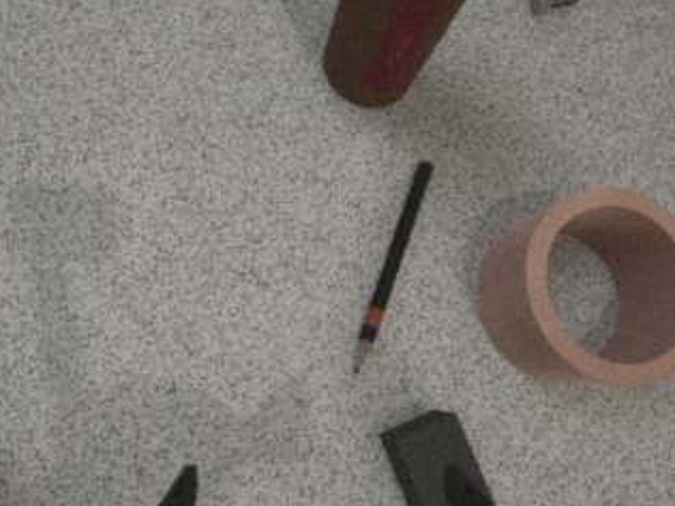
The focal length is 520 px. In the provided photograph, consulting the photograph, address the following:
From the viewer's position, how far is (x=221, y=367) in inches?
9.91

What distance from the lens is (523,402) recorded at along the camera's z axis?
28.3 centimetres

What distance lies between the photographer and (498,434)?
0.904 feet

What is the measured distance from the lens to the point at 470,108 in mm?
318

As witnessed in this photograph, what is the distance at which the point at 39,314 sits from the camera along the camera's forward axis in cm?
23.8

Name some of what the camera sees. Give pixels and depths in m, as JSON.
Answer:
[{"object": "block", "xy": [421, 479], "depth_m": 0.234}, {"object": "pencil", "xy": [393, 262], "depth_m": 0.276}]

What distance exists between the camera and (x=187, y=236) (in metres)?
0.263
